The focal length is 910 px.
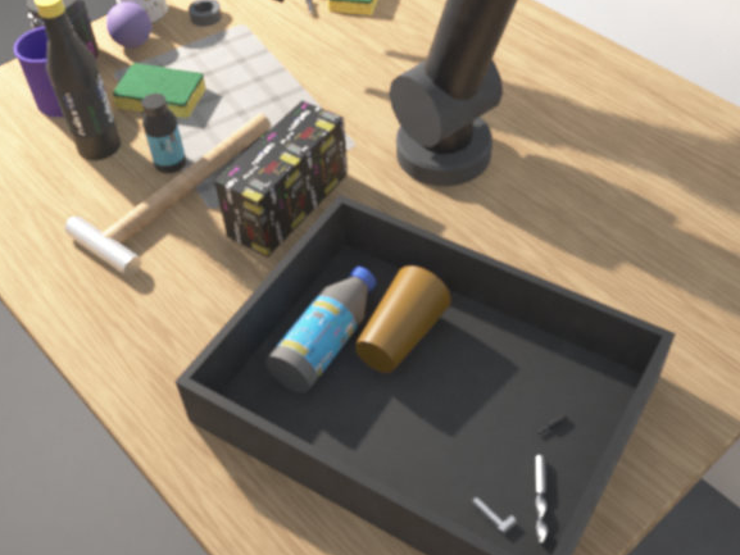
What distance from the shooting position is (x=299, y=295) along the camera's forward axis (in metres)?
1.047

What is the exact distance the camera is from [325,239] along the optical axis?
1048mm

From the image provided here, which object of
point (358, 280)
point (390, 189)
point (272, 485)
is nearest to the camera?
point (272, 485)

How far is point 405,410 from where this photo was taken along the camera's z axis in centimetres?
95.1

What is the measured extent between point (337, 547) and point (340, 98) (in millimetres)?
666

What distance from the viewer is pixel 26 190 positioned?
1.191 meters

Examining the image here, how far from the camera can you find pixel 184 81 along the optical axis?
1283 millimetres

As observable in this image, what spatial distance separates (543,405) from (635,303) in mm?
181

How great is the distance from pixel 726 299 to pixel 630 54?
45.9 cm

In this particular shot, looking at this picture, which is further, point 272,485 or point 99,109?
point 99,109

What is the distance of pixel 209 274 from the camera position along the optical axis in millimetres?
1085

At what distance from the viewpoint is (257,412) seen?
3.137 ft

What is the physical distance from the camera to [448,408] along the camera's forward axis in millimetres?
951

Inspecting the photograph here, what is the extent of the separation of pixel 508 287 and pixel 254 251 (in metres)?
0.315

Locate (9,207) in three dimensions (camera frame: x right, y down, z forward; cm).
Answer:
(-46.5, -9.1, 117.2)

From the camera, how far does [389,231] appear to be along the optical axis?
103.9 centimetres

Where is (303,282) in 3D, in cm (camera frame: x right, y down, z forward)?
(-7.6, 0.6, 104.3)

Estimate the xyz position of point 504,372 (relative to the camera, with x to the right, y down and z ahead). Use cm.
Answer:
(14.4, 10.1, 97.7)

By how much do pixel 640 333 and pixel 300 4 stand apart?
810 mm

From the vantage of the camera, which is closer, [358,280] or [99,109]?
[358,280]

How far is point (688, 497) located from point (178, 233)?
1278 millimetres

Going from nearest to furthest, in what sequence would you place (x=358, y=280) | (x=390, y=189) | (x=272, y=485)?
1. (x=272, y=485)
2. (x=358, y=280)
3. (x=390, y=189)
